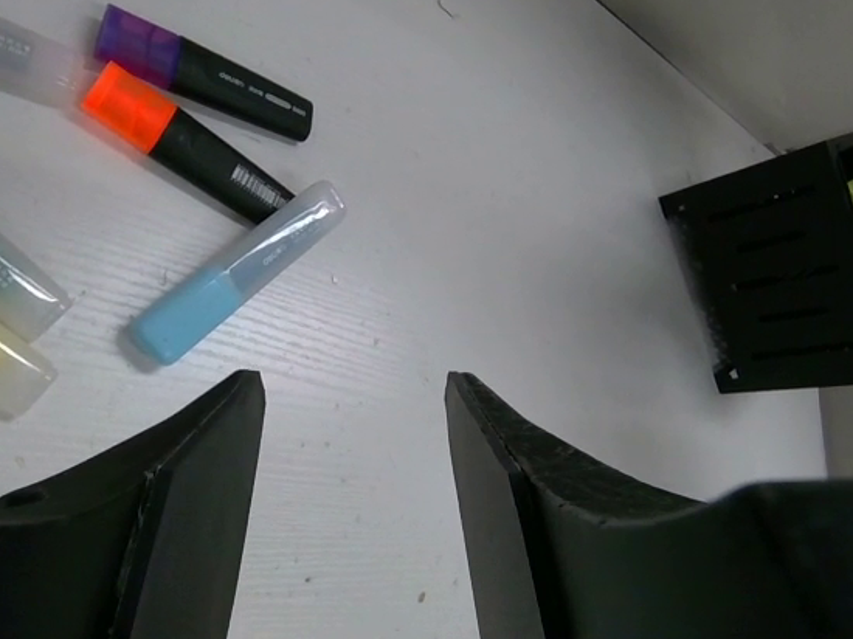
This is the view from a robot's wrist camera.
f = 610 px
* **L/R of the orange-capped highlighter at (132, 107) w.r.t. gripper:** Left.
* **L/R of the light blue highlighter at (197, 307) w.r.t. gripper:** Left.
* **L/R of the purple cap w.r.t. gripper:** Left.
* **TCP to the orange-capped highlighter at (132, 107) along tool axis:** 14.8 centimeters.
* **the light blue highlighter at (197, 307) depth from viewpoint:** 25.3 centimeters.
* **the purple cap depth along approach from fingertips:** 17.4 centimeters.
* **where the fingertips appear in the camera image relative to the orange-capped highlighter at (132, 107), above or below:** Below.
